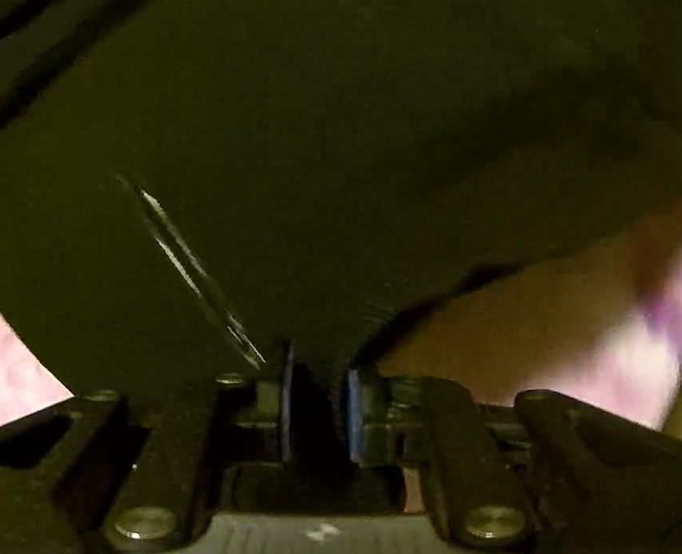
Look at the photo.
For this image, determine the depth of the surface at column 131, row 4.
31.5 centimeters

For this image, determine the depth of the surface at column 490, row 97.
24.1 centimeters

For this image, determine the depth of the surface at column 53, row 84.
30.4 centimeters

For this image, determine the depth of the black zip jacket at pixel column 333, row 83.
26.6 centimeters

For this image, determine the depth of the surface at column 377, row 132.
25.1 centimeters

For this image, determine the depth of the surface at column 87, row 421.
8.3 centimeters

